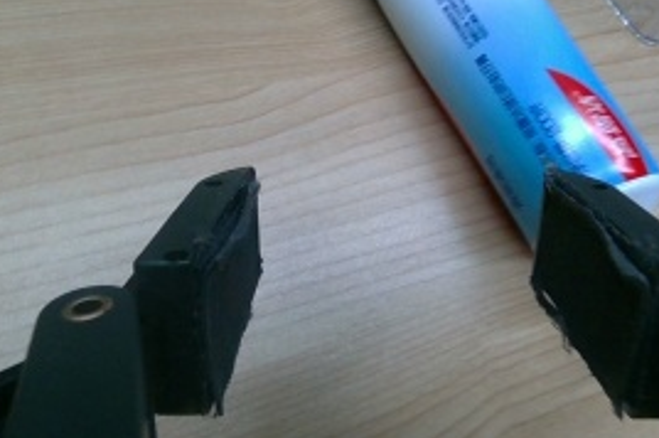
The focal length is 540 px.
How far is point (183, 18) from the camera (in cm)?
19.2
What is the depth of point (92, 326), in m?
0.06
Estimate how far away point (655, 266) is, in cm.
7.0
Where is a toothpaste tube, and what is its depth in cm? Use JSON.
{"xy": [537, 114], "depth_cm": 13.9}
